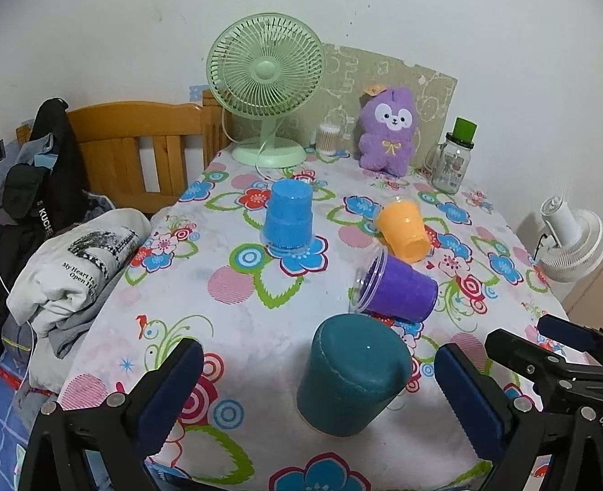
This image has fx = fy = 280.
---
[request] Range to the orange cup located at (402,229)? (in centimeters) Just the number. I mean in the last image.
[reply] 36.4
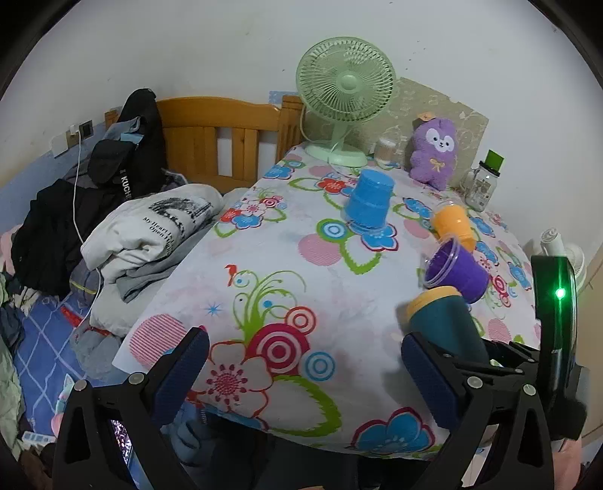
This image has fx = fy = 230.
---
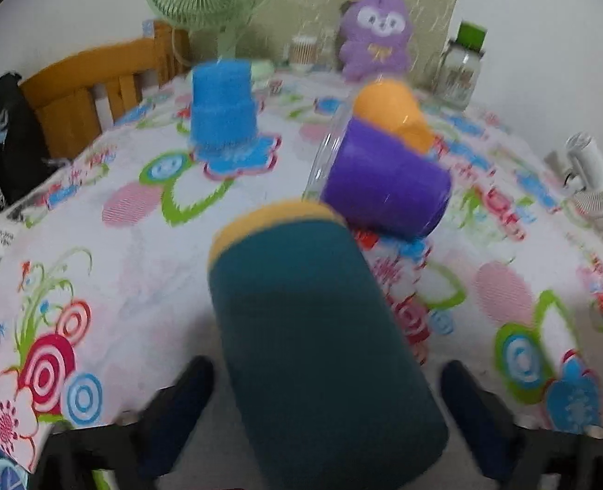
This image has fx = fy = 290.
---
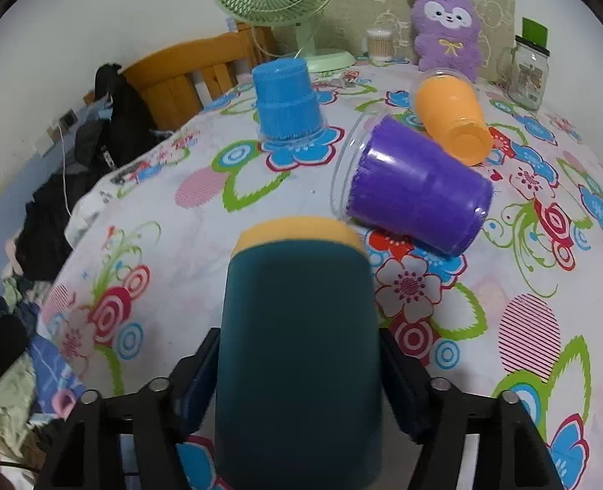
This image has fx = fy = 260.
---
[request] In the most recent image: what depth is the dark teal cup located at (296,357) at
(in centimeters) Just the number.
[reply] 7.4
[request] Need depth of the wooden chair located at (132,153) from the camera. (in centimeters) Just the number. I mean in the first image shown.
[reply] 70.9
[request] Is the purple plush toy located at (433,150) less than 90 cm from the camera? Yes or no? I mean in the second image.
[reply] Yes.
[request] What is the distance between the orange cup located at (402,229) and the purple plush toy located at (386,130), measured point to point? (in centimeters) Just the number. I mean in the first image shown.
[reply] 33.7
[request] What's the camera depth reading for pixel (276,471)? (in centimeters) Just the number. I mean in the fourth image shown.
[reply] 5.5
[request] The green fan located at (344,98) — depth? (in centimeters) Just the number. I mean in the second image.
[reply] 39.6
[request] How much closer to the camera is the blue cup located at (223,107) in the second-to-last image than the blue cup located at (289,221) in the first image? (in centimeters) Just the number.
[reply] 12.7
